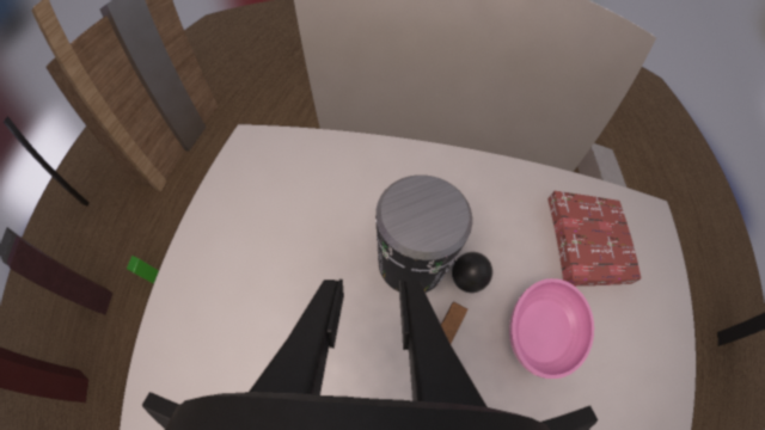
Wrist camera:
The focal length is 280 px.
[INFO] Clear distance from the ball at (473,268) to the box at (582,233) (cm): 10.5
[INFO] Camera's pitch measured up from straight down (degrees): 30
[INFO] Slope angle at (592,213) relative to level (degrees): 0
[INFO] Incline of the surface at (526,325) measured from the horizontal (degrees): 1
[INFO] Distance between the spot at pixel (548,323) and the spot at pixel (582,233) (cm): 12.4
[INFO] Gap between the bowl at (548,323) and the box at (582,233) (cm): 1.0
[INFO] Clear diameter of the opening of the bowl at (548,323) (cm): 9.9
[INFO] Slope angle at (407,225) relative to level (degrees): 0
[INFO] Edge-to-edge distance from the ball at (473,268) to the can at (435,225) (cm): 0.4
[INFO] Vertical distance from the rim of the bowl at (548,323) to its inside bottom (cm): 2.3
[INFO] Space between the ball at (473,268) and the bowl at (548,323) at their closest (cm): 3.6
